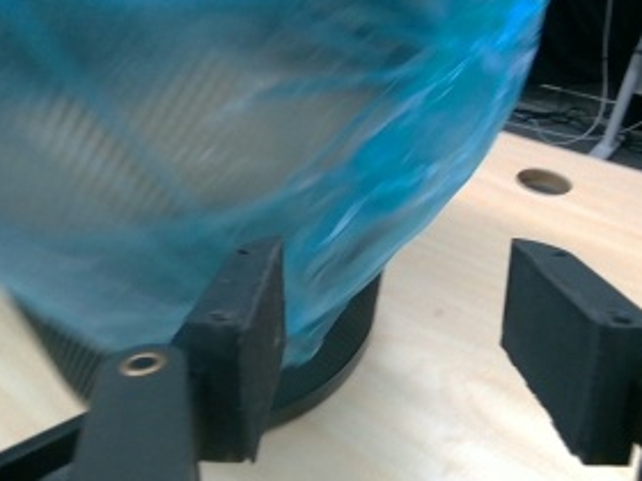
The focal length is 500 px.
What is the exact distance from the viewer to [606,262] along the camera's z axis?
35.9cm

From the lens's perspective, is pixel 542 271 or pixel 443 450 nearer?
pixel 542 271

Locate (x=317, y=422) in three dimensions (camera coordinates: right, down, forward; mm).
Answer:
(-1, 93, 254)

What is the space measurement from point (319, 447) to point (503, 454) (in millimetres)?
90

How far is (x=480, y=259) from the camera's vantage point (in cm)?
36.0

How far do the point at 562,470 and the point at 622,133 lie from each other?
2089mm

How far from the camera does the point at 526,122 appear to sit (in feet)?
6.920

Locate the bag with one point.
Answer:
(154, 140)

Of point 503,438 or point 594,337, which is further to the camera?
point 503,438

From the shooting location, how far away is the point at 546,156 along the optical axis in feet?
1.641

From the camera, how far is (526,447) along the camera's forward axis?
0.240 meters

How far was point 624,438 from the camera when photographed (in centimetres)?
7.1

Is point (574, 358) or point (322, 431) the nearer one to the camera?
point (574, 358)

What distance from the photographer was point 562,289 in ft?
0.258

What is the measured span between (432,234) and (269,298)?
0.314 m

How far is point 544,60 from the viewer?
6.958 feet

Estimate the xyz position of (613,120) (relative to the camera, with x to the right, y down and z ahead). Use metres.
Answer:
(1.118, -0.461, 1.830)

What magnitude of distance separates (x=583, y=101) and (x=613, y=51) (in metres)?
0.275
